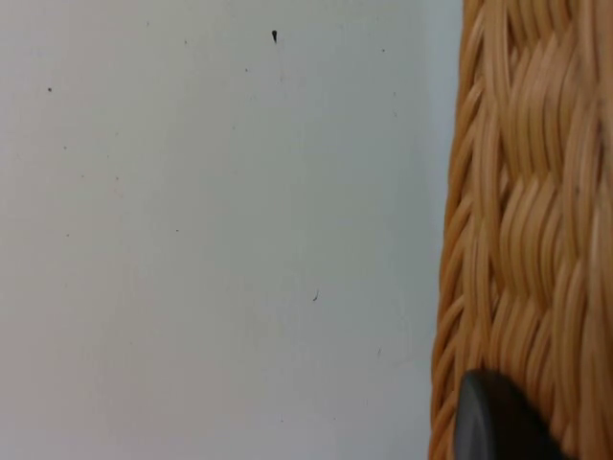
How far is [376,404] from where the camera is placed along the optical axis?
0.984 ft

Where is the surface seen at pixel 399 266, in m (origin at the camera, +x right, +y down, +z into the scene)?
(0.047, 0.014, 0.306)

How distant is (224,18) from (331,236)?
11.1 cm

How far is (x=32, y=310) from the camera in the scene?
0.746 feet

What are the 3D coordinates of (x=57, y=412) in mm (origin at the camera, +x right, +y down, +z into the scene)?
(-98, 67, 231)

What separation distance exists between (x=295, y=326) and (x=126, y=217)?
92 millimetres

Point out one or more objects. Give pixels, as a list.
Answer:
- woven wall (527,241)

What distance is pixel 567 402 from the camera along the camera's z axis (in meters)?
0.088

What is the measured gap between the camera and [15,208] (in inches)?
8.87

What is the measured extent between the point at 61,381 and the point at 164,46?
14.4 centimetres

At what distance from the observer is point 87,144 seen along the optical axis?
237 millimetres

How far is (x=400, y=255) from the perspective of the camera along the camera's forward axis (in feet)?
1.006

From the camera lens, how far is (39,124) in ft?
0.753

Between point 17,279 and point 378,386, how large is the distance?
17.5 centimetres

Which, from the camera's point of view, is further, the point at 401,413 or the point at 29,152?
the point at 401,413

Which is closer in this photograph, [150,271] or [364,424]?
[150,271]

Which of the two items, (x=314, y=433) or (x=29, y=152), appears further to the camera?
(x=314, y=433)

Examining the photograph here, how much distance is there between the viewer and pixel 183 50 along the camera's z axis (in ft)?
0.840
